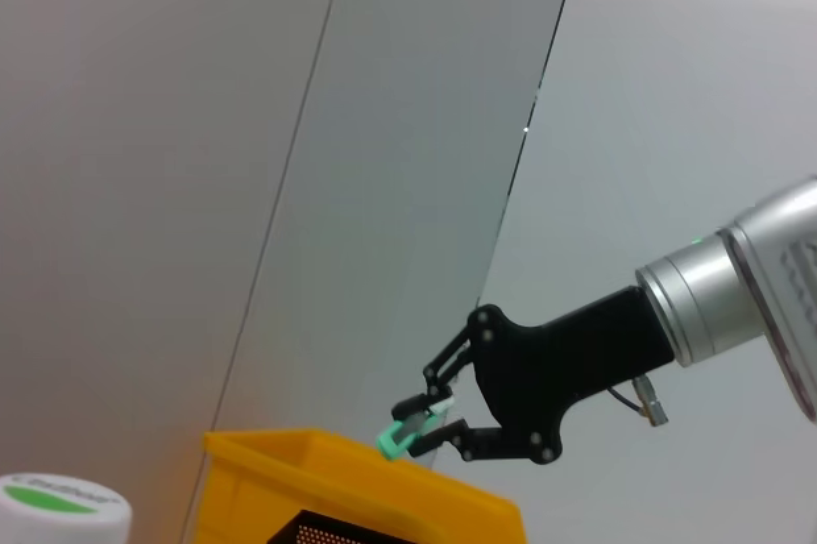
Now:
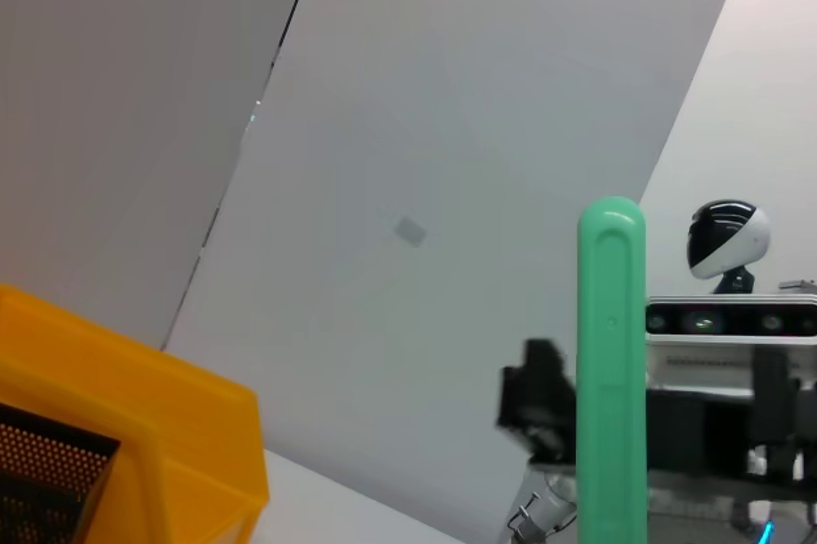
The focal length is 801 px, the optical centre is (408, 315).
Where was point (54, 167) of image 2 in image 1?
[342, 331]
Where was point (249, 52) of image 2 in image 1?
[483, 214]
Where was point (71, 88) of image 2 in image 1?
[352, 269]
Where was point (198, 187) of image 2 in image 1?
[449, 333]
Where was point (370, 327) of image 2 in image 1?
[617, 445]
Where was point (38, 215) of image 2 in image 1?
[332, 370]
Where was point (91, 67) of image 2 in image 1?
[365, 250]
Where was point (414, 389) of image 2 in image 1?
[669, 504]
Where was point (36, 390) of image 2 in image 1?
[353, 507]
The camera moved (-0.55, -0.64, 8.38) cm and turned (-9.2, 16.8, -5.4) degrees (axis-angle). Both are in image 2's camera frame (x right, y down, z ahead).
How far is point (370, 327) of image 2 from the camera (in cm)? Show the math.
Same point in image 1: (617, 445)
Lens distortion: small
Without the rotation = (617, 445) rotated by (9.2, -16.8, 5.4) degrees = (370, 320)
Disparity in y = 320 - 327 = -7 px, too small to triangulate
Depth ≈ 82.9 cm
